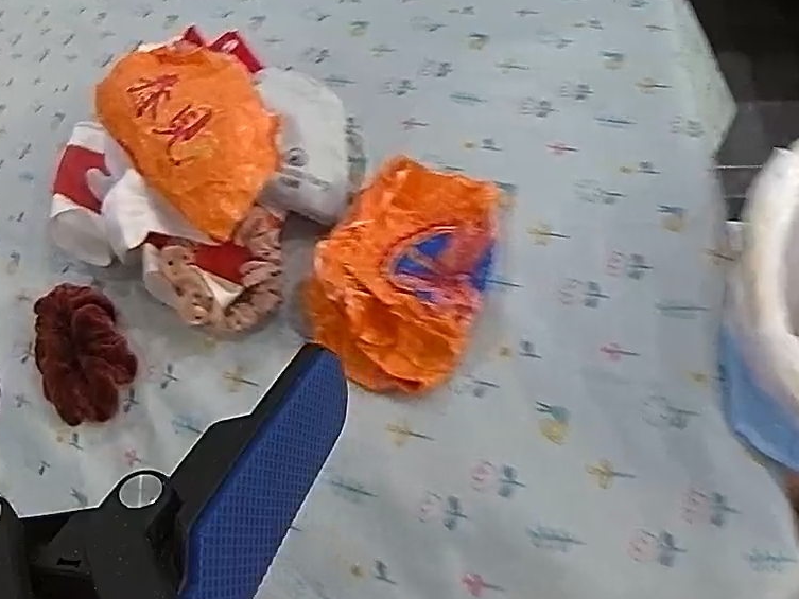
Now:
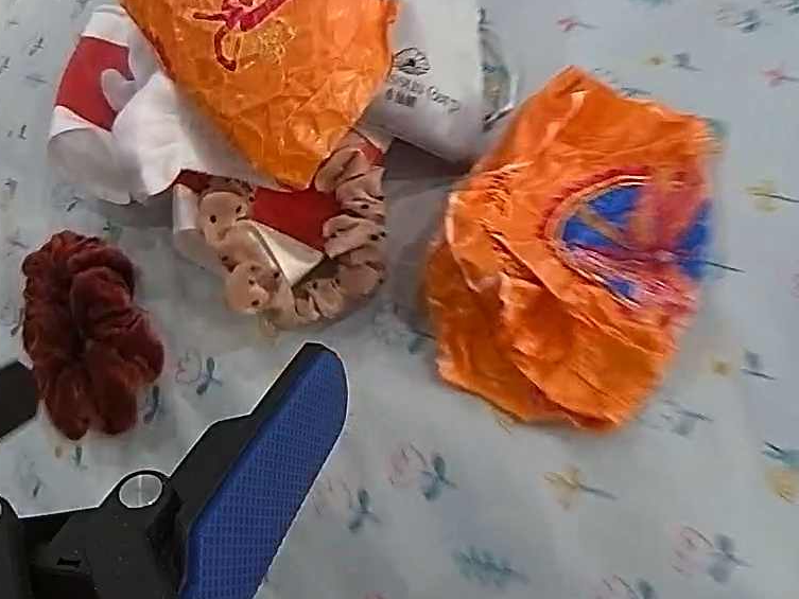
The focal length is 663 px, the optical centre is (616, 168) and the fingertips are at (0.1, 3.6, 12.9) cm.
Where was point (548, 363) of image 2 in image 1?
[383, 348]
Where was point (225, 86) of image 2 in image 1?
[174, 176]
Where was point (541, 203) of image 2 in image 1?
[381, 246]
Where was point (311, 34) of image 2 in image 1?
[227, 142]
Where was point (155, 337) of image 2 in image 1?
[131, 352]
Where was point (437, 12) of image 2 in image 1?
[314, 121]
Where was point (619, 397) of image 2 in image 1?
[431, 370]
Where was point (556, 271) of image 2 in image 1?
[381, 285]
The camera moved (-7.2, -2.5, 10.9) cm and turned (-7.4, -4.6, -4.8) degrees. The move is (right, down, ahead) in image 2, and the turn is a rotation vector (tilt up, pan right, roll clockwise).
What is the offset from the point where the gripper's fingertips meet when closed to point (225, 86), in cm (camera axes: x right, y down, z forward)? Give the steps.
Match in image 1: (174, 176)
Lens distortion: too large to triangulate
Estimated depth: about 18.6 cm
Right of the camera: about -12.6 cm
Down from the camera: about -2.6 cm
From the fingertips = (right, down, depth) - fingertips = (-12.6, -2.6, 18.6) - (0.1, 3.6, 12.9) = (-12.7, -6.2, 5.7) cm
Would closing now pinch that exact spot? no
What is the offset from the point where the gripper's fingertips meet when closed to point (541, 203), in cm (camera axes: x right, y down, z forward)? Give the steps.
Match in image 1: (381, 246)
Lens distortion: too large to triangulate
Estimated depth: about 23.9 cm
Right of the camera = (x - centre x) * depth / focal length = (541 - 616) * 23.9 / 663 = -2.7 cm
Down from the camera = (y - centre y) * depth / focal length = (203 - 168) * 23.9 / 663 = 1.3 cm
From the fingertips = (right, down, depth) - fingertips = (-2.7, 1.3, 23.9) - (0.1, 3.6, 12.9) = (-2.8, -2.3, 11.0) cm
Would closing now pinch that exact spot? no
